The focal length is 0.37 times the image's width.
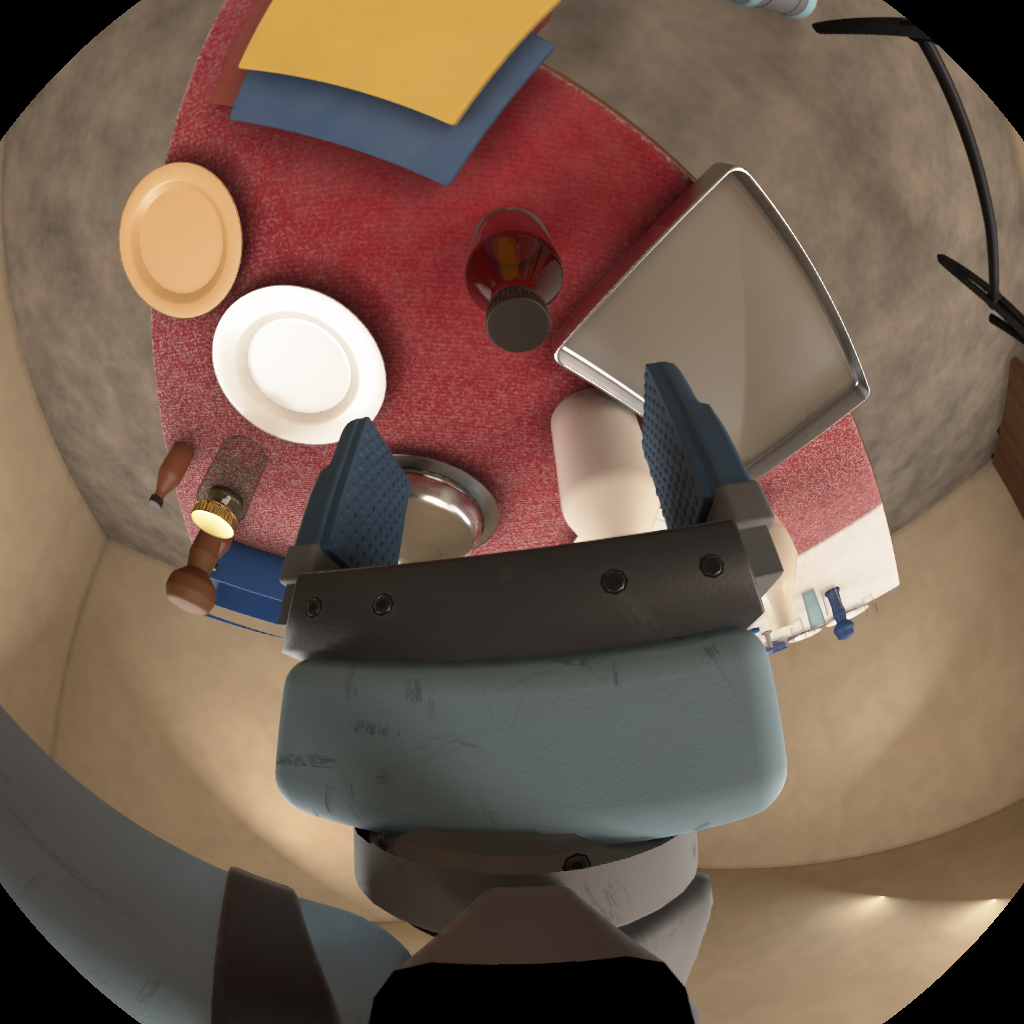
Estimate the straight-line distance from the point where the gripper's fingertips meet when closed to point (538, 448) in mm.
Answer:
369

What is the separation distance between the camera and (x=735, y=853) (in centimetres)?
241.8

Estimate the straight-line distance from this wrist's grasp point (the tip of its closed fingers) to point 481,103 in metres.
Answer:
0.247

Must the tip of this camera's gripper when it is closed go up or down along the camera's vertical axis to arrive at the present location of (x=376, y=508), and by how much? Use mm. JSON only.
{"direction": "down", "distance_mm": 28}

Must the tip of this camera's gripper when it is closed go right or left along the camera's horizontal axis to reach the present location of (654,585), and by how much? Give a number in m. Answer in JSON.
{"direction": "right", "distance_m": 0.024}

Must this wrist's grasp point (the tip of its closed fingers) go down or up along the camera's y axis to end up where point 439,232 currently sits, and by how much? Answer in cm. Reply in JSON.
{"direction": "up", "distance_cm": 21.2}

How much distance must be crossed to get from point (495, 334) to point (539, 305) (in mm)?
26

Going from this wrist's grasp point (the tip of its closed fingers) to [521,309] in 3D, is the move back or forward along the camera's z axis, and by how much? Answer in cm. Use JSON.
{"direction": "forward", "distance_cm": 3.3}

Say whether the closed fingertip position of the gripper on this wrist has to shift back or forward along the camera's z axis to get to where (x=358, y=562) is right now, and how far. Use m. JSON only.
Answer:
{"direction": "back", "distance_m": 0.025}

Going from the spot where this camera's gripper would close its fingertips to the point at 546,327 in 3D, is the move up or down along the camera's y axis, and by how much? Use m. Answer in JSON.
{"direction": "up", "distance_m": 0.061}

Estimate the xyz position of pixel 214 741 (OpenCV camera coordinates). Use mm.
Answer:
(-2437, 1880, 2040)

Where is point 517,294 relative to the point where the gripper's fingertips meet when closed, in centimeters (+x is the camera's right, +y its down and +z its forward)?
(0.3, -7.2, 2.9)

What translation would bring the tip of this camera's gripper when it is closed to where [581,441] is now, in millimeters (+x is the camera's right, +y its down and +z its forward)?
(69, -41, 241)

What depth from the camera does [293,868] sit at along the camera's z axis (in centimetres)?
177.1

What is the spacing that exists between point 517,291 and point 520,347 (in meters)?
0.029

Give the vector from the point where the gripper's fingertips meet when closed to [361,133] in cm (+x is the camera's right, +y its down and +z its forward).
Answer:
(-10.6, -23.7, 2.9)

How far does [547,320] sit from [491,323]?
0.027 meters

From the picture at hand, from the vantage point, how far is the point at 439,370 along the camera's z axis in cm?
38.8

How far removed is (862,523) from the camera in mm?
684

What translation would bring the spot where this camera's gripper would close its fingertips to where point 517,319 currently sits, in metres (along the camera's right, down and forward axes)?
(0.003, -0.063, 0.037)
